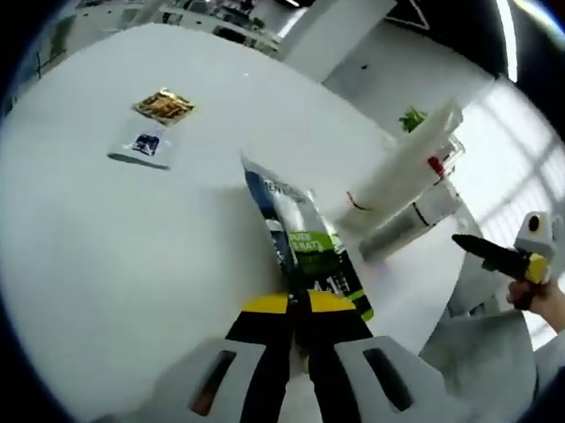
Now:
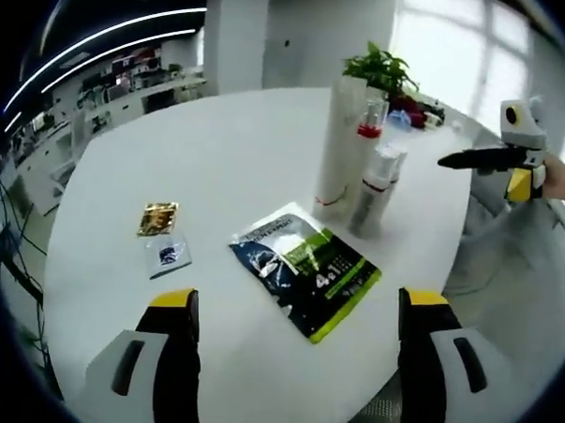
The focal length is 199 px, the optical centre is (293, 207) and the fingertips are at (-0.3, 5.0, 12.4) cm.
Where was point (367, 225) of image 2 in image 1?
[381, 253]
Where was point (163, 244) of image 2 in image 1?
[151, 130]
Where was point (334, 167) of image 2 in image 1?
[388, 176]
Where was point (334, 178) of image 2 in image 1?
[381, 187]
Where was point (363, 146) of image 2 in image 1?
[423, 175]
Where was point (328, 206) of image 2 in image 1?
[358, 210]
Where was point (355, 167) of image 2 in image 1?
[404, 191]
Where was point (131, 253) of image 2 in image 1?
[113, 121]
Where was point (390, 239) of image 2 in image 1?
[390, 281]
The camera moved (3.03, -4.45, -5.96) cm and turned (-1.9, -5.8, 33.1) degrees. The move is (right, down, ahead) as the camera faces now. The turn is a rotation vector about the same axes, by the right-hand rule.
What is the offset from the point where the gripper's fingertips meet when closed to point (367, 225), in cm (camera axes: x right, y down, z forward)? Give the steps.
Match in image 1: (381, 253)
Lens distortion: too large to triangulate
Depth by eye ≈ 24.2 cm
Right of the camera ≈ 9.5 cm
Down from the camera ≈ 2.3 cm
Offset = (right, down, depth) - fingertips = (9.5, 2.3, 24.2) - (-0.3, 5.0, 12.4) = (9.8, -2.7, 11.8) cm
Between the fingers? no
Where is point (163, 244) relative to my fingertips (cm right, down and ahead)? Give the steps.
Match in image 1: (151, 130)
Lens distortion: too large to triangulate
Depth by eye ≈ 21.8 cm
Right of the camera ≈ -17.1 cm
Down from the camera ≈ 4.9 cm
Offset = (right, down, depth) - fingertips = (-17.1, 4.9, 21.8) - (-0.3, 5.0, 12.4) = (-16.8, -0.1, 9.4) cm
Between the fingers? no
